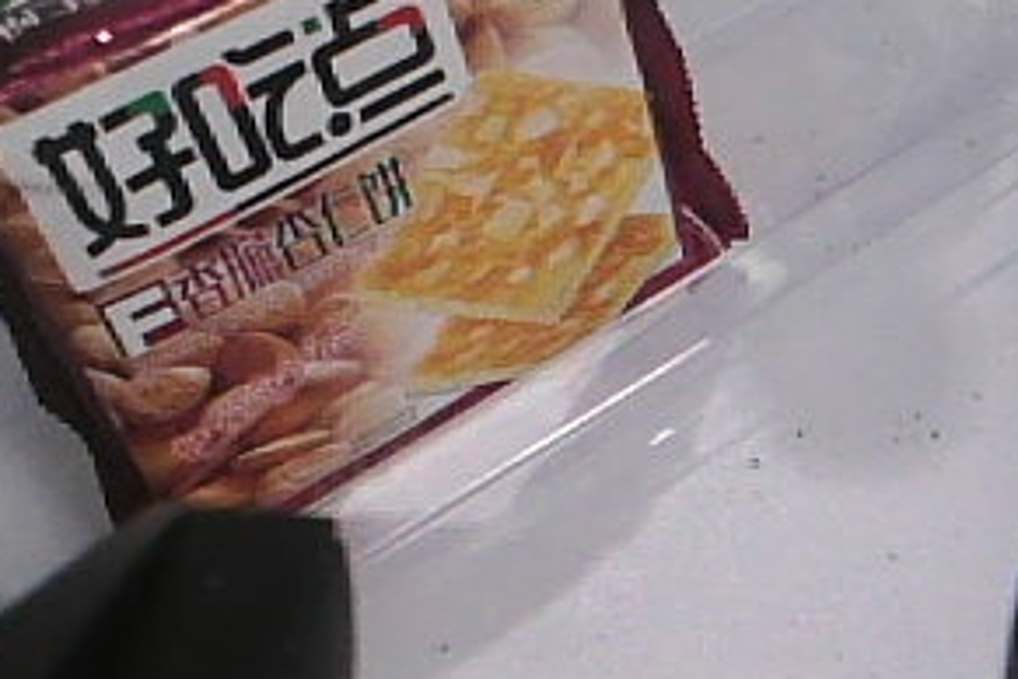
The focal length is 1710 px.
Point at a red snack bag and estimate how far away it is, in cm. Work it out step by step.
Location: (334, 159)
Edge pixels: (13, 326), (662, 20)
Span in the image = √((662 − 13)² + (326 − 20)²) = 718 px
True span ≈ 13.6 cm
Depth = focal length × true span ÷ span in the image = 1710 × 13.6 ÷ 718 = 32.4 cm
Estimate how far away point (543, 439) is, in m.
0.385
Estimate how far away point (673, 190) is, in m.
0.374
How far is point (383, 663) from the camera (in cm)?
35.6
